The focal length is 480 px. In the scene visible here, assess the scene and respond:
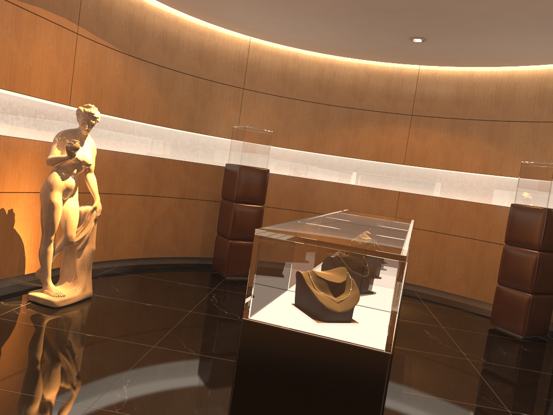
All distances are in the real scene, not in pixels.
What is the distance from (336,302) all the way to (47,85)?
4.08 meters

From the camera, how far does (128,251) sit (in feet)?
20.1

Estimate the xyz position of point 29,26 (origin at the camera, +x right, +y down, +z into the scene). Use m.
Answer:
(-2.26, -1.65, 4.38)

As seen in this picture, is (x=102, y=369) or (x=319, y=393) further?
(x=102, y=369)

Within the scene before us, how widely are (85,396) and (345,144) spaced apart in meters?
5.43

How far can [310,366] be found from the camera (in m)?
1.89

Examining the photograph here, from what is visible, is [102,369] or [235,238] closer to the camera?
[102,369]

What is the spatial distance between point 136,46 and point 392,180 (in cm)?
405

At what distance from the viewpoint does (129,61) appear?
571cm

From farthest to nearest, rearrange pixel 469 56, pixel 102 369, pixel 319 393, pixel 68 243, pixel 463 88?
pixel 463 88 > pixel 469 56 > pixel 68 243 > pixel 102 369 > pixel 319 393

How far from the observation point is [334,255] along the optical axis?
185 centimetres

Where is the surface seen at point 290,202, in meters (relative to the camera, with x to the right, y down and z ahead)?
(0.21, -0.07, 7.35)

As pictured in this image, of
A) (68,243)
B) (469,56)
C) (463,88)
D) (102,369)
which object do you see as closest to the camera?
(102,369)

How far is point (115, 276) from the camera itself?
5.62 m

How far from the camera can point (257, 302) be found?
6.39 ft

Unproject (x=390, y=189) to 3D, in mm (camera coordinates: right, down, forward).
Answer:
(1727, -267, 7277)

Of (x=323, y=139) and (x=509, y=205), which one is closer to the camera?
(x=509, y=205)

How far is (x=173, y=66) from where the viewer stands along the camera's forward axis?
624 centimetres

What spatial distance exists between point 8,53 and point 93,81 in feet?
3.71

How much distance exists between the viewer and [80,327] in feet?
12.8

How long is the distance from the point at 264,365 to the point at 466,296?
220 inches

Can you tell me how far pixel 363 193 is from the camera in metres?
7.36

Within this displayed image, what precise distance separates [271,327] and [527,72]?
19.7 feet
